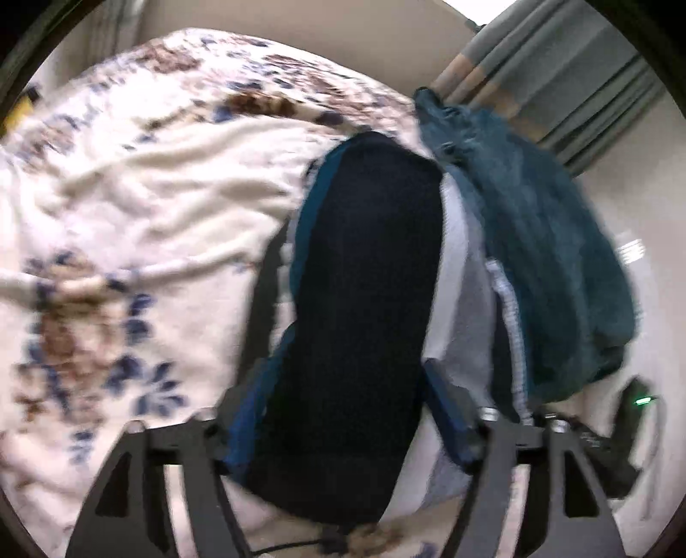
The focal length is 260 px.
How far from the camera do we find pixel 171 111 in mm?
287

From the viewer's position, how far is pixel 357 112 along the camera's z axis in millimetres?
521

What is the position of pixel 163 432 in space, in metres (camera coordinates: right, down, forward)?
(-0.060, 0.047, 0.063)

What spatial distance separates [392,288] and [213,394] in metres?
0.16

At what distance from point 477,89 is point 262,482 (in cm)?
132.1

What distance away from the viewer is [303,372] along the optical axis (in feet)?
0.34

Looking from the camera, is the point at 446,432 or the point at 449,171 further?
the point at 449,171

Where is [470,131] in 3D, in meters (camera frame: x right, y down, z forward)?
(0.346, -0.432, 0.563)

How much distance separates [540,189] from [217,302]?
0.71 m

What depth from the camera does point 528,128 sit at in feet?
2.76

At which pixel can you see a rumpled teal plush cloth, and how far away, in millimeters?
[536,258], 392 millimeters

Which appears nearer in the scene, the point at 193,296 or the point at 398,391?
the point at 398,391

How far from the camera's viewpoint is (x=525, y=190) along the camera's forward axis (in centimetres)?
46.6

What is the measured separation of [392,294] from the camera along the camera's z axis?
0.12 meters

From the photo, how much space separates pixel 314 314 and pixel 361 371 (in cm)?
3.1

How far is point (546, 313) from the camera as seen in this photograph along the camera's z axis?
0.36 m

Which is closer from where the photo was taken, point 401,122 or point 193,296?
point 193,296

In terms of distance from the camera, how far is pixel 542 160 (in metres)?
0.53
